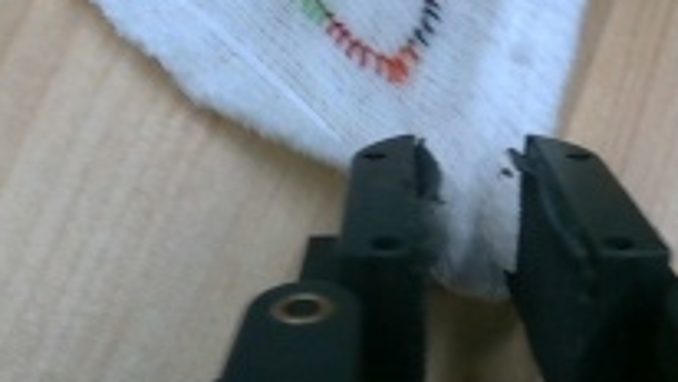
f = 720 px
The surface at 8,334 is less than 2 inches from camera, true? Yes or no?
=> no
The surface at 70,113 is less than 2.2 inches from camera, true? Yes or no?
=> no
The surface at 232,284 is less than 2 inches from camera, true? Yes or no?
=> no
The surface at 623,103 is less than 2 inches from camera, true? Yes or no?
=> no
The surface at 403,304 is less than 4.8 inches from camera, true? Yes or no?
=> yes
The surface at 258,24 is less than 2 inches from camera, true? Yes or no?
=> no
